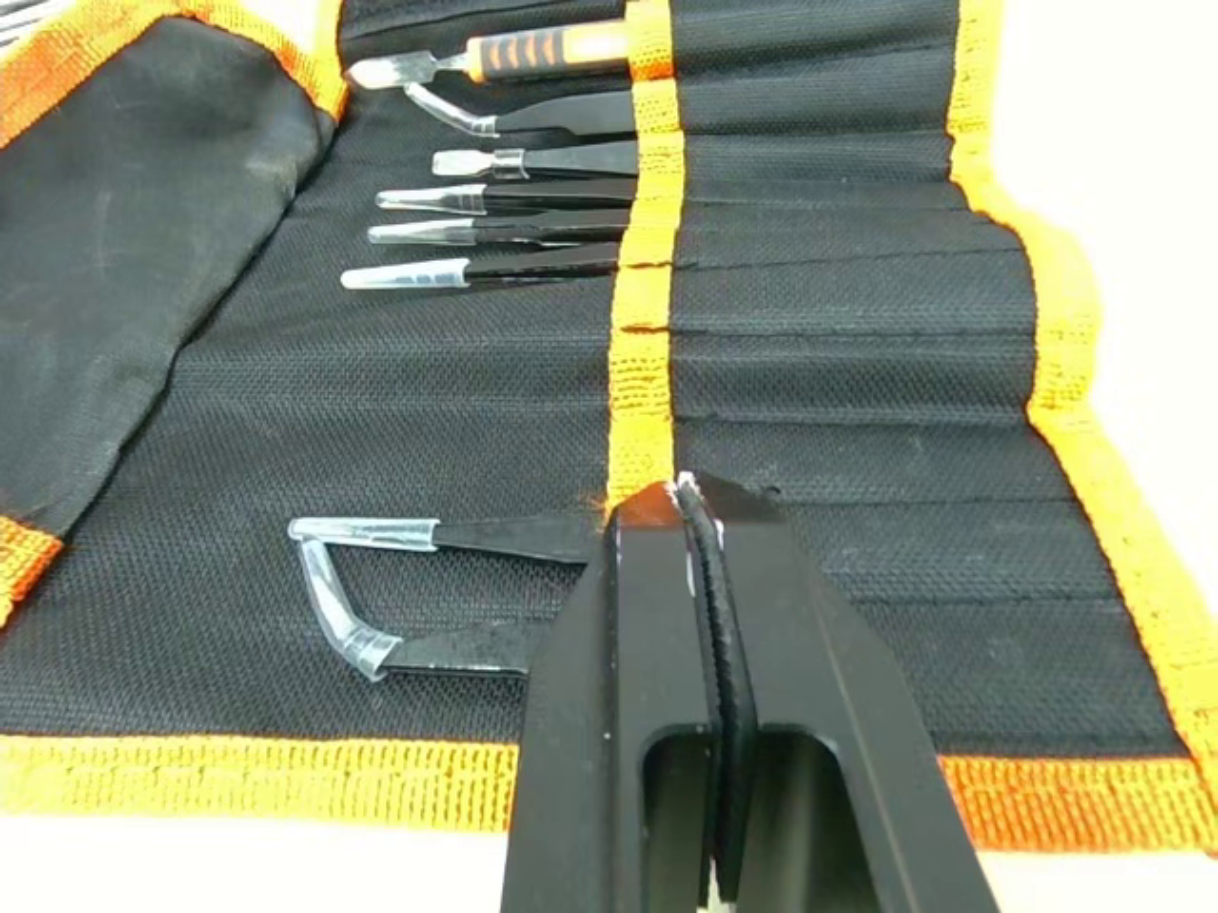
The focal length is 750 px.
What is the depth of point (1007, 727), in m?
0.089
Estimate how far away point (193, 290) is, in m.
0.153
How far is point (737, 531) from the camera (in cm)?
7.8
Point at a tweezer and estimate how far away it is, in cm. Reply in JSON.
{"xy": [602, 191], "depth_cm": 16.6}
